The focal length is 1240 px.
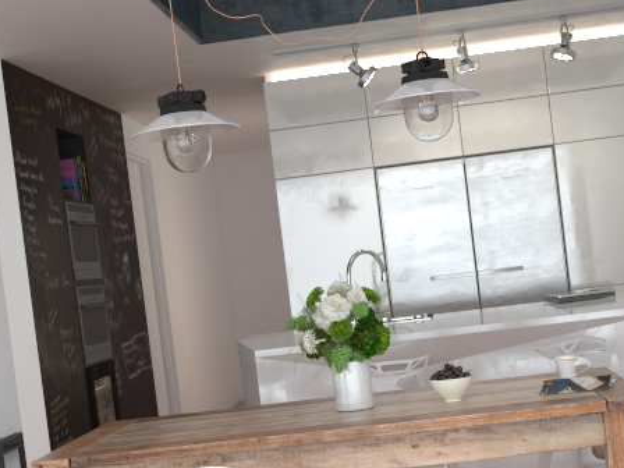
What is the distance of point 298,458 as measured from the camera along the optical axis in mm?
3779

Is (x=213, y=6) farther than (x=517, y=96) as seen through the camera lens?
No

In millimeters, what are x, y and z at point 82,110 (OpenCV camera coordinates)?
(-1458, -780, 7947)

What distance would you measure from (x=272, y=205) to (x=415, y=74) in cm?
843

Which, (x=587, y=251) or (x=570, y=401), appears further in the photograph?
(x=587, y=251)

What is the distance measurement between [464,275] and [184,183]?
3.98 meters

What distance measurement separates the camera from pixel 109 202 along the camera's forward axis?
8.30 meters

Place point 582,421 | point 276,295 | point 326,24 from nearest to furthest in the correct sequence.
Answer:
point 582,421
point 326,24
point 276,295

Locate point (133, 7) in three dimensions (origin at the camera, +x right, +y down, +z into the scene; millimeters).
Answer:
(-813, -1025, 5704)

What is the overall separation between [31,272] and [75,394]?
869 millimetres

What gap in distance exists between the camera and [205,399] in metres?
10.7

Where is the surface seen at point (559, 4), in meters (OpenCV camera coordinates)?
(1.35, -1.25, 6.84)

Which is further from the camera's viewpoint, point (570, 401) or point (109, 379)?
point (109, 379)

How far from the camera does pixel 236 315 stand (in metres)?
12.5

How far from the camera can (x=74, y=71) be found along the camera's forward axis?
23.3 ft

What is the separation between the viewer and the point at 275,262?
12507mm

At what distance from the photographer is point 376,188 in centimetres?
789

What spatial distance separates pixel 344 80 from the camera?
7.85 metres

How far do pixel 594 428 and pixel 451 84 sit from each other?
121 cm

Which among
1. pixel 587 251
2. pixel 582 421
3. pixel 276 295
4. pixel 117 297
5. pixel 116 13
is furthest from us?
pixel 276 295

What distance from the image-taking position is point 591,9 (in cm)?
701

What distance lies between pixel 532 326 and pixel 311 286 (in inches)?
90.1

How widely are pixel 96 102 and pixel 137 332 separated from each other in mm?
1594
